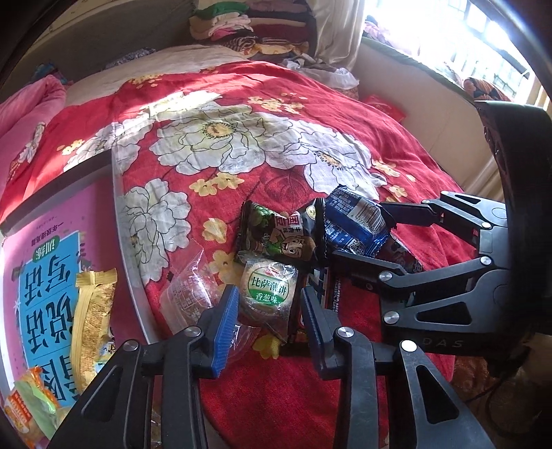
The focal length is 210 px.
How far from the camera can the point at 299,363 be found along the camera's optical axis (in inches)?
4.84

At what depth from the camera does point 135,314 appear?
0.121 metres

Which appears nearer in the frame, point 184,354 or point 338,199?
point 184,354

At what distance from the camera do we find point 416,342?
68mm

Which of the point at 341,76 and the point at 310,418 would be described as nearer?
the point at 310,418

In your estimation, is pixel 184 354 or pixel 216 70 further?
pixel 216 70

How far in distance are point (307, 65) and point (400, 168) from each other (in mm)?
1395

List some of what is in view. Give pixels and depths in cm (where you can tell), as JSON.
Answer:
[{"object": "green label", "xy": [269, 290], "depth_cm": 12.0}, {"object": "green-and-black cartoon pouch", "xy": [276, 238], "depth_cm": 14.1}, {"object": "yellow crimped packet", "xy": [91, 325]}, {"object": "clear packet", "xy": [186, 297]}]

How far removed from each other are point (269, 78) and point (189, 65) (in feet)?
1.325

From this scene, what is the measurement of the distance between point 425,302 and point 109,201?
0.264 m

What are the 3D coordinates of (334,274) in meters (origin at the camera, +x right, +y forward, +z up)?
(0.044, 0.144, -0.026)

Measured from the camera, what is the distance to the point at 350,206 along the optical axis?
156 millimetres

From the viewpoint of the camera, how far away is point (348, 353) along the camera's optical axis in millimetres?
65

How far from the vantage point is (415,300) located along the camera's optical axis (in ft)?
0.287

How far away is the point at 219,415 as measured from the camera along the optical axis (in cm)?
9.6

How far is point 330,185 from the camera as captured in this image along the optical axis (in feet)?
0.662

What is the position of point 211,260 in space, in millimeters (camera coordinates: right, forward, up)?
(-44, 150, -17)

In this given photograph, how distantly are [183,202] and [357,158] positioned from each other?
0.684 ft
